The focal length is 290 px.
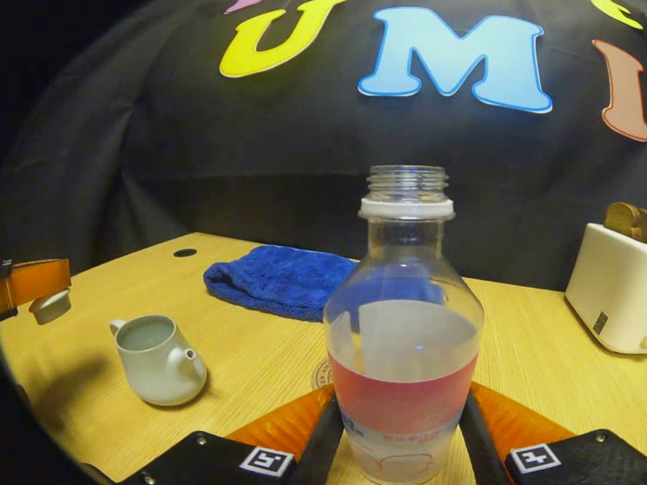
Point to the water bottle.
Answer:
(403, 364)

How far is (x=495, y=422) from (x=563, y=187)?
478mm

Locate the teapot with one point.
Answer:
(158, 370)

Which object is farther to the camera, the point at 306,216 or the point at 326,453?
the point at 306,216

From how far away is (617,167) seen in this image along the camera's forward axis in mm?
271

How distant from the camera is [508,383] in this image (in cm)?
18.3

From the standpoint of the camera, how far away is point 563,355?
201mm

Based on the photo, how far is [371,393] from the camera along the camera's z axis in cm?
8.1

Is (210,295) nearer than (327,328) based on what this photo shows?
No

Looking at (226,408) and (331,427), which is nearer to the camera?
(331,427)

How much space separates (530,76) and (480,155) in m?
0.219

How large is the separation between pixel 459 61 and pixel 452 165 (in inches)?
9.50

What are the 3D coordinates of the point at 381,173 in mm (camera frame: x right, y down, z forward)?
(18, -26, 89)

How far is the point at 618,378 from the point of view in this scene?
0.424 ft

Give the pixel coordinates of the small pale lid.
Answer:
(51, 305)

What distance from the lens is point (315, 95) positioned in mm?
497

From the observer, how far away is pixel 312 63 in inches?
18.87

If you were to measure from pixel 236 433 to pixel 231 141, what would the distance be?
0.670m

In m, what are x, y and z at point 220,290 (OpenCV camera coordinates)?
(-0.154, 0.074, 0.383)

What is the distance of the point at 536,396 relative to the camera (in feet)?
0.510
